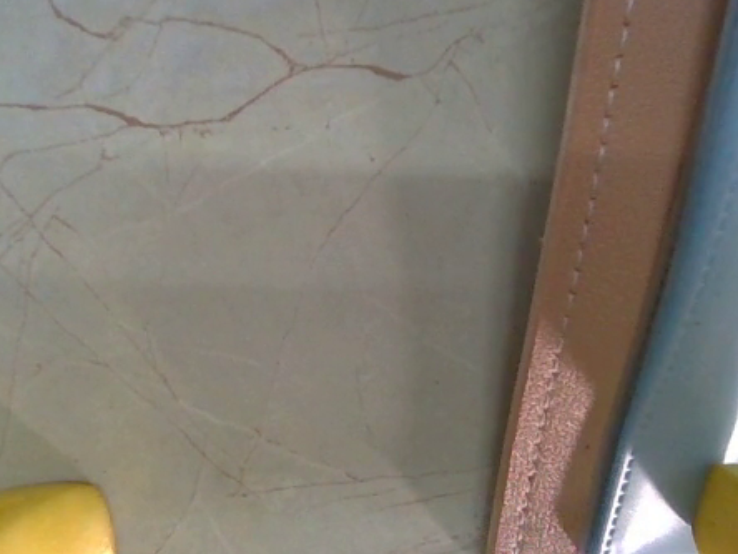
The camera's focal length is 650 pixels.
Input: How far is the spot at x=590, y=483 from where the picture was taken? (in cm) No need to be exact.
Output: 9
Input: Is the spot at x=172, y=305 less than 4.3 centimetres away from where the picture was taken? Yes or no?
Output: no
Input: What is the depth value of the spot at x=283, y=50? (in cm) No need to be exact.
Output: 7
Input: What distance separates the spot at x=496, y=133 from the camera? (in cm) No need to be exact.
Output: 7
